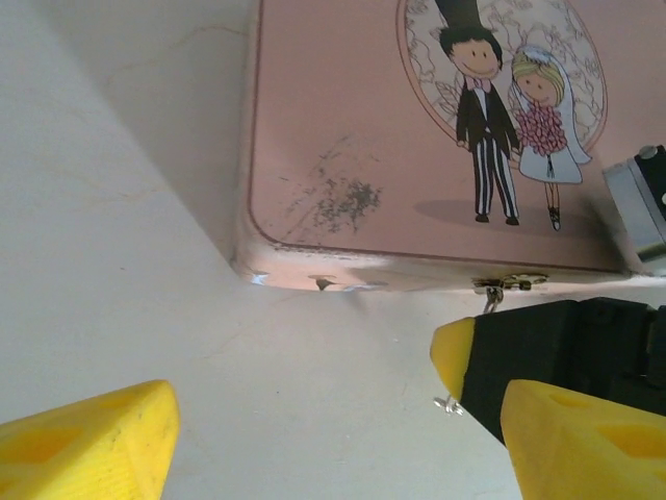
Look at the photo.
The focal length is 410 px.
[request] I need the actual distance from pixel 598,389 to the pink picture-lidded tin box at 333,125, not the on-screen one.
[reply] Around 12.7 centimeters
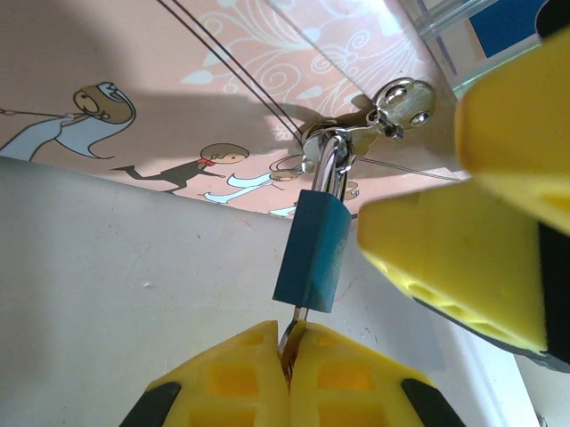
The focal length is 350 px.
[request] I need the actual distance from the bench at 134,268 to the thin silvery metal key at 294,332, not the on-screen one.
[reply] Around 4.8 centimeters
